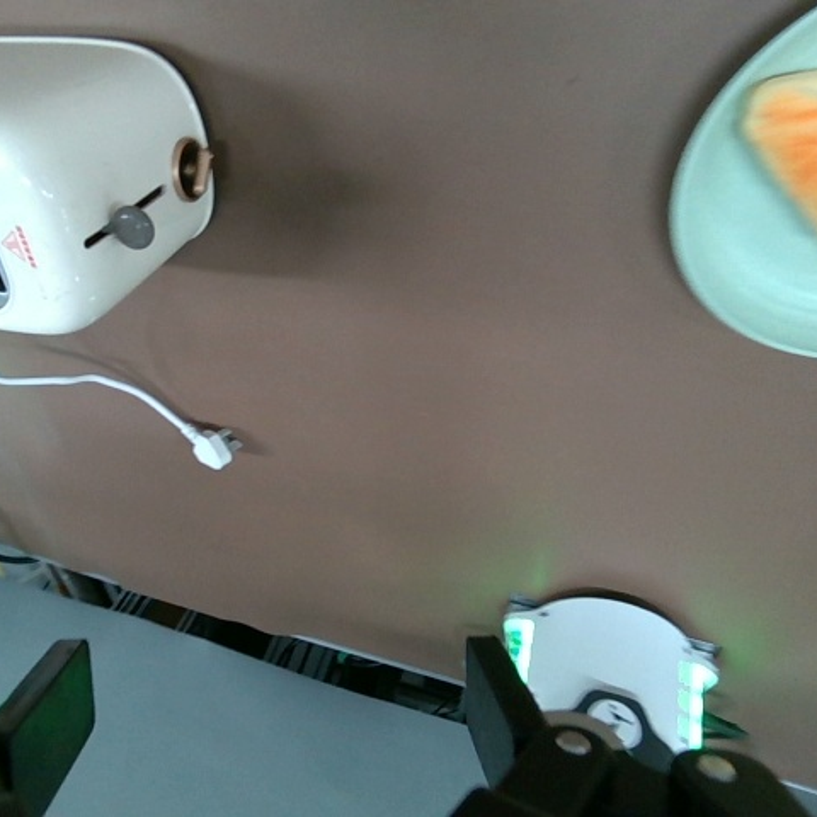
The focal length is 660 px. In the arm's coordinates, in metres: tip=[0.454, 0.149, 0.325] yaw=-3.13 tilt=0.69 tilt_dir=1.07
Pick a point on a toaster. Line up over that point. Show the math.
Toaster: at (31, 169)
Spot straight below the gripper: (513, 153)
Offset right in the picture ≈ -0.211 m
Offset up in the picture ≈ 0.024 m (measured in the arm's xy plane; from this camera angle, the point appears below the landing spot)
Picture right, in the arm's axes = (cos(yaw), sin(yaw)) = (cos(-3.13), sin(-3.13)) = (-1.000, -0.012)
Picture up, in the arm's axes = (-sin(yaw), cos(yaw)) = (0.012, -1.000)
Move = offset right × picture right + offset up × picture up = -0.211 × (-1.000, -0.012) + 0.024 × (0.012, -1.000) = (0.211, -0.021) m
New position = tip + move = (0.454, 0.149) + (0.211, -0.021) = (0.665, 0.128) m
Length of the move = √(0.211² + (-0.021)²) = 0.212 m
Lined up already (within 0.02 m)? 0.212 ≥ 0.02, so no
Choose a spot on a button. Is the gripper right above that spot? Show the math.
Button: at (130, 225)
Spot straight below the gripper: (513, 153)
Offset right in the picture ≈ -0.179 m
Offset up in the picture ≈ -0.011 m
Picture right, in the arm's axes = (cos(yaw), sin(yaw)) = (cos(-3.13), sin(-3.13)) = (-1.000, -0.012)
Picture up, in the arm's axes = (-sin(yaw), cos(yaw)) = (0.012, -1.000)
Move = offset right × picture right + offset up × picture up = -0.179 × (-1.000, -0.012) + (-0.011) × (0.012, -1.000) = (0.179, 0.013) m
New position = tip + move = (0.454, 0.149) + (0.179, 0.013) = (0.633, 0.162) m
Length of the move = √(0.179² + 0.013²) = 0.179 m
Lined up (within 0.02 m)? 0.179 ≥ 0.02, so no
